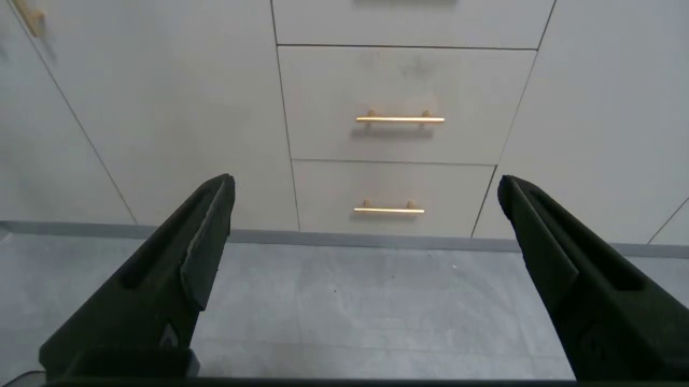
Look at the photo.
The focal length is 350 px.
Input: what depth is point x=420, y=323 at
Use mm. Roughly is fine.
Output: Its depth is about 771 millimetres.
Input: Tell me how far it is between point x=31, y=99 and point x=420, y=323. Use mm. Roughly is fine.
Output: Just about 885 millimetres.
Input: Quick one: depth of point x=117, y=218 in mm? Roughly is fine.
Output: About 891 millimetres.
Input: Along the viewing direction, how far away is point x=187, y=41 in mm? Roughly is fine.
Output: Point x=187, y=41 sits about 568 millimetres away.
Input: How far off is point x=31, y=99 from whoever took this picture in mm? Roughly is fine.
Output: Maybe 654 millimetres.
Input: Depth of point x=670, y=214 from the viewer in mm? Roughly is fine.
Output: Around 823 millimetres.
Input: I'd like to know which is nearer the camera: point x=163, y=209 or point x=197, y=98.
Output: Point x=197, y=98 is in front.
